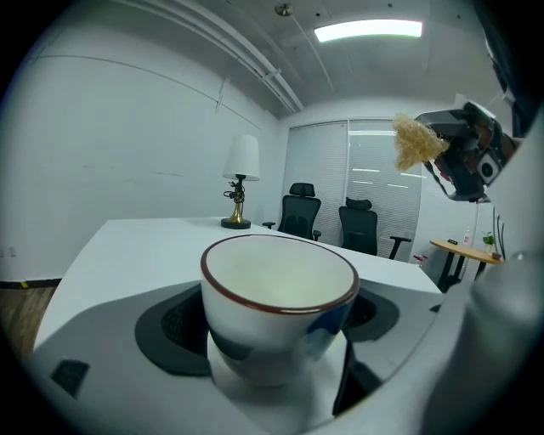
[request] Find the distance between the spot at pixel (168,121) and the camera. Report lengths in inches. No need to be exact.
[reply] about 37 inches
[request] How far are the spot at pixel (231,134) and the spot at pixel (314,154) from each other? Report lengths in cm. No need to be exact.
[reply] about 140 centimeters
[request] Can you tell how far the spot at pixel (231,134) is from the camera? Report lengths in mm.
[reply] about 1640 millimeters
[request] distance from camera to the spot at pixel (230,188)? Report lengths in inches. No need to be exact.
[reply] about 71 inches
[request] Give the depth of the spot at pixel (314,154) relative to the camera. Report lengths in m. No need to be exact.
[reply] about 2.09 meters
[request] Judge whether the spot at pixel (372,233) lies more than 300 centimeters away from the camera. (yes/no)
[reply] no
